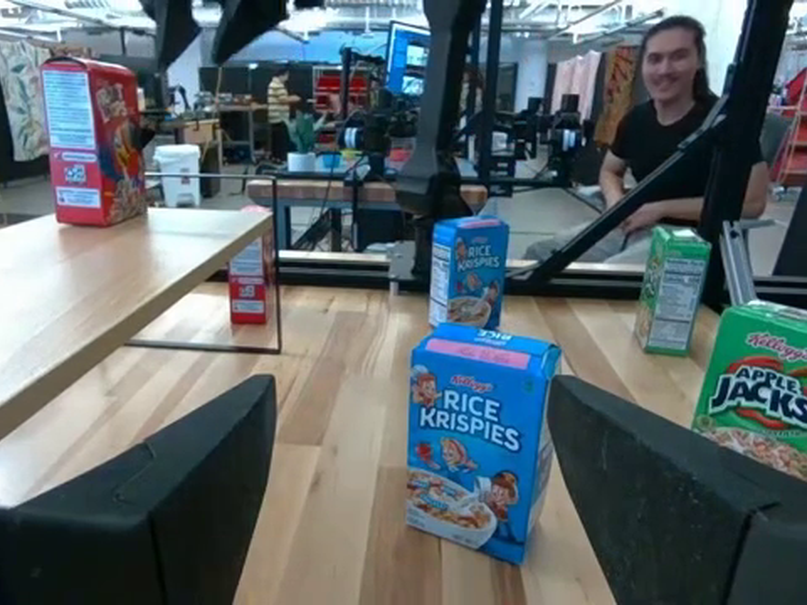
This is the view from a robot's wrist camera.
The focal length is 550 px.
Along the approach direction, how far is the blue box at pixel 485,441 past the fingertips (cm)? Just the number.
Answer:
15.4
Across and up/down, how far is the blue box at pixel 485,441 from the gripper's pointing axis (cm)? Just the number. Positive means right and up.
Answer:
(+5.1, -11.2)
